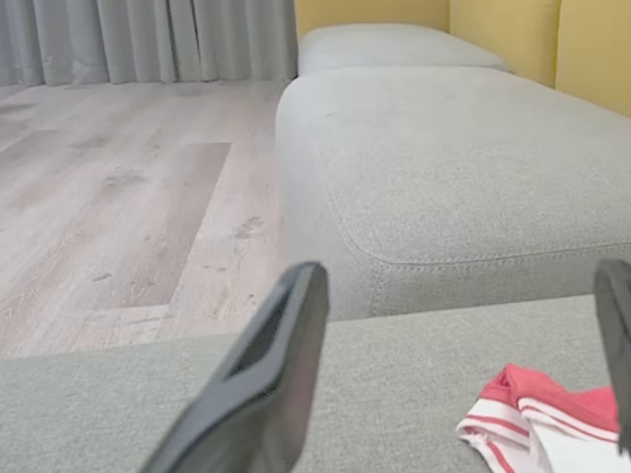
With point (179, 147) as zero, what's the depth of point (159, 51)? Give it in metres. Leave out the unit. Answer: 1.21
Point (78, 209) and point (386, 305): which one is nearer to the camera? Answer: point (386, 305)
What's the range from the camera to point (556, 150)? Give it in metres. Leave out the unit. Answer: 0.76
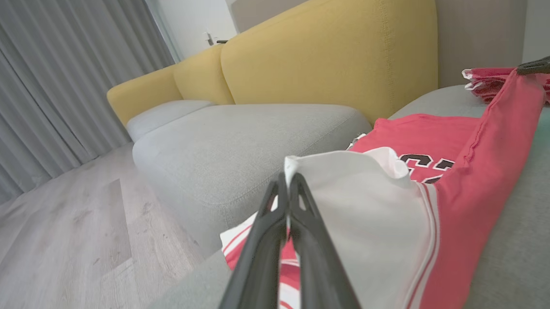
With point (279, 61) as zero, what's the depth of point (109, 168)? Give it in metres. Leave out the unit. Answer: 1.27
Point (172, 41) and point (532, 122): which one is nearer to the camera? Answer: point (532, 122)
What's the range from the camera to point (503, 226)? Give it in metres. Leave out the unit. Answer: 0.19
